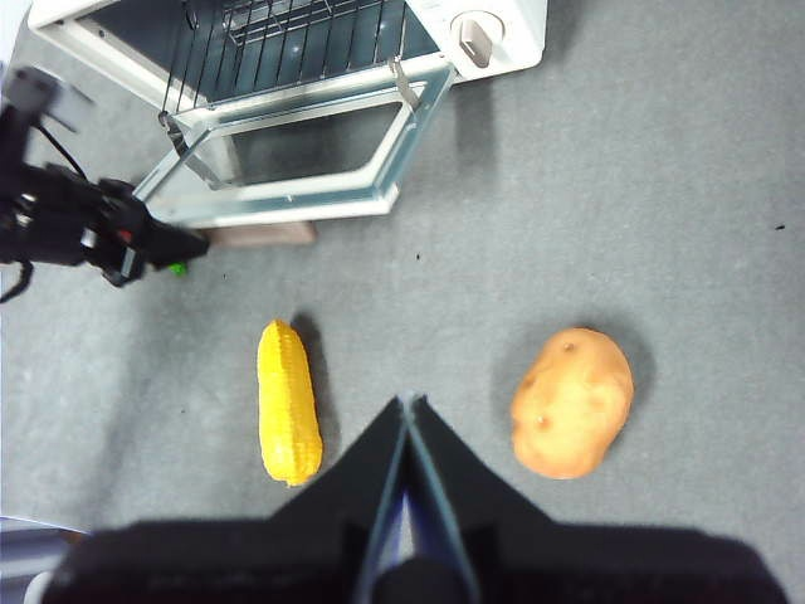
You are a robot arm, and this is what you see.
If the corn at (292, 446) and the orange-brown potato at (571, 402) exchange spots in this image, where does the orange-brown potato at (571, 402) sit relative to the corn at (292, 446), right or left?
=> Left.
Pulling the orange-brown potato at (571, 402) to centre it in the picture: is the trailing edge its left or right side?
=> Right.
